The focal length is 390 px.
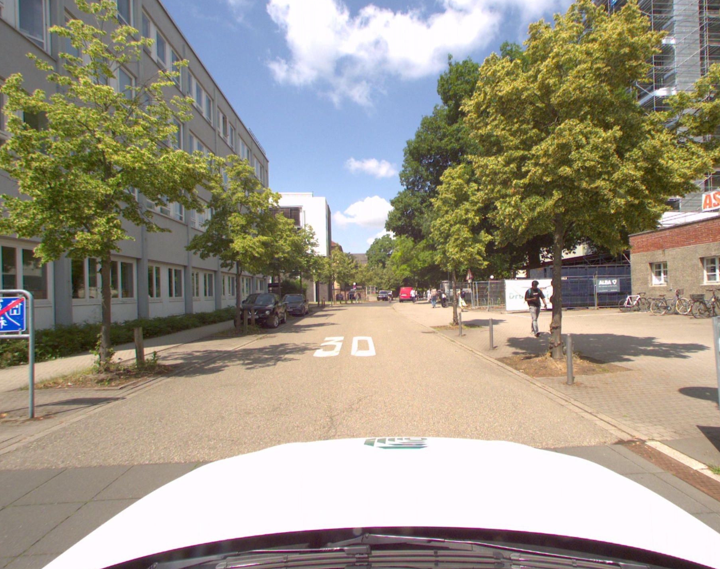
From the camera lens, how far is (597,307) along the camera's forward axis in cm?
2172

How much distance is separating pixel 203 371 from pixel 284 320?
12022mm

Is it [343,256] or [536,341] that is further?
[343,256]

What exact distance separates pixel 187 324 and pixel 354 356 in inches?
436

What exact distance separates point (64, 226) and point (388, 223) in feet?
102

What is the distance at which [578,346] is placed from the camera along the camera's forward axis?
9.38m

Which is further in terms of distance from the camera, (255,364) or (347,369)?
(255,364)

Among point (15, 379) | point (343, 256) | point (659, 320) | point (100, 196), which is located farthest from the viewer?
point (343, 256)

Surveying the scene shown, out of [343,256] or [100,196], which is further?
[343,256]

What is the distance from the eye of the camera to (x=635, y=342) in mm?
9385

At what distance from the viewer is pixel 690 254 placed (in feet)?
53.2

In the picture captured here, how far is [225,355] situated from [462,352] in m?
6.09

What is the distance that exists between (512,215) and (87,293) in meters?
18.3

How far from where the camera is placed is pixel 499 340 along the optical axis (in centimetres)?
1109

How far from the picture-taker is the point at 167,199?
885 centimetres

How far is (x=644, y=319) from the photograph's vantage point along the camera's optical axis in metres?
14.4

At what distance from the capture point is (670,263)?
56.4 ft

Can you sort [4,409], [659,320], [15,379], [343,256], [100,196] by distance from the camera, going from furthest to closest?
[343,256] → [659,320] → [15,379] → [100,196] → [4,409]

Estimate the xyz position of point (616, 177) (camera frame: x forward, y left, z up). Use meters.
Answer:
(5.70, -3.97, 1.63)

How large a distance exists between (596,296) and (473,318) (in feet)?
28.3

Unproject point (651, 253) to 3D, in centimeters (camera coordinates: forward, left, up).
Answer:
(1852, -1480, 152)

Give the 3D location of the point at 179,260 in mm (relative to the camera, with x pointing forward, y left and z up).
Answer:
(21543, 9511, 1259)

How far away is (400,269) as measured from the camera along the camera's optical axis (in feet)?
186
